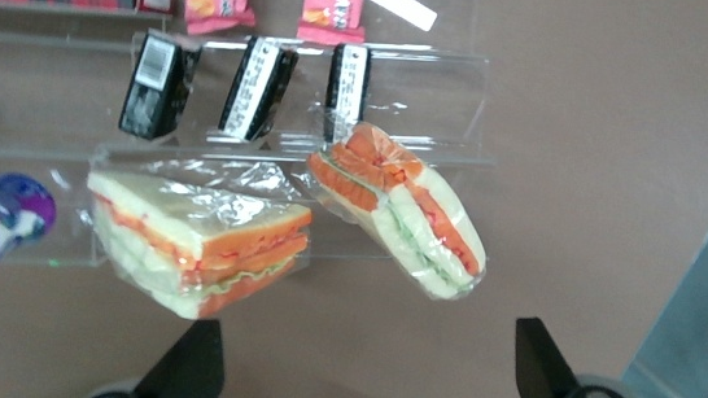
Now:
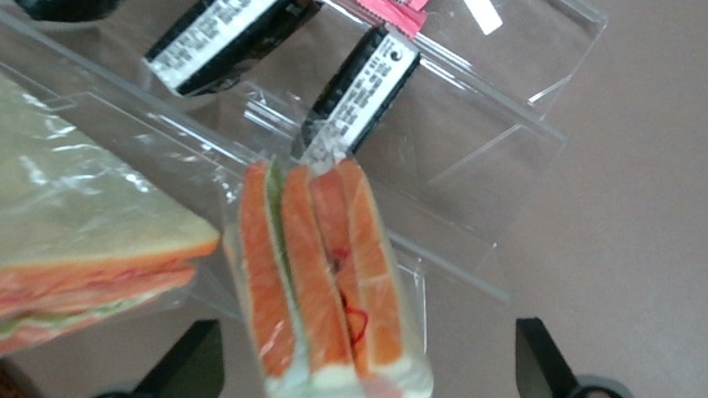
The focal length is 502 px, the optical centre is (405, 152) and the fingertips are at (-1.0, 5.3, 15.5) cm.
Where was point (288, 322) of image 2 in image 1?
[369, 191]
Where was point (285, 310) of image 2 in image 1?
[365, 188]
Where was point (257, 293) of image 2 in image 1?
[347, 195]
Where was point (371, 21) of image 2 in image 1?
[331, 48]
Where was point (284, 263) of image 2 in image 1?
[353, 177]
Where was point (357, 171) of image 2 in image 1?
[368, 125]
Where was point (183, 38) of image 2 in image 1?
[235, 107]
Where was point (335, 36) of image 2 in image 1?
[314, 73]
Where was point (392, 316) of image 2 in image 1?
[415, 161]
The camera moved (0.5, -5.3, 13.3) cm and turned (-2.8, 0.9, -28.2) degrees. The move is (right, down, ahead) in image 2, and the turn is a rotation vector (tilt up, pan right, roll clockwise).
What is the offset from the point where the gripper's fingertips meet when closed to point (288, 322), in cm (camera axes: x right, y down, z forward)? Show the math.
In image 1: (369, 191)
Lens distortion: small
Without the rotation = (369, 191) rotated by (2.8, -0.9, 28.2) degrees = (353, 144)
Shift in y = 144 - 322 = -178 px
Pixels from centre = 144 - 152 = -8 px
Depth = (focal length * move down - pixels from centre * move ahead) / shift = (502 * (-5.3) - (-8) * 13.3) / (-178) = (-2660.6 - (-106.4)) / (-178) = -2554.2 / (-178) = 14.3 cm
Right of the camera = (x - centre x) * depth / focal length = (288 - 405) * 14.3 / 502 = -3.3 cm
Down from the camera = (y - centre y) * depth / focal length = (322 - 152) * 14.3 / 502 = 4.8 cm
Offset = (right, down, depth) - fingertips = (-3.3, 4.8, 14.3) - (-1.0, 5.3, 15.5) = (-2.3, -0.5, -1.2) cm
Between the fingers? maybe
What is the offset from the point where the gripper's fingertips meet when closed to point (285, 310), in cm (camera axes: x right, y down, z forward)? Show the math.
In image 1: (365, 188)
Lens distortion: small
Without the rotation = (365, 188) rotated by (2.8, -0.9, 28.2) degrees = (351, 139)
Shift in y = 139 - 310 = -171 px
Pixels from centre = 139 - 152 = -13 px
Depth = (focal length * move down - pixels from centre * move ahead) / shift = (502 * (-5.3) - (-13) * 13.3) / (-171) = (-2660.6 - (-172.9)) / (-171) = -2487.7 / (-171) = 14.5 cm
Right of the camera = (x - centre x) * depth / focal length = (285 - 405) * 14.5 / 502 = -3.5 cm
Down from the camera = (y - centre y) * depth / focal length = (310 - 152) * 14.5 / 502 = 4.6 cm
Offset = (right, down, depth) - fingertips = (-3.5, 4.6, 14.5) - (-1.0, 5.3, 15.5) = (-2.5, -0.7, -1.0) cm
Between the fingers? maybe
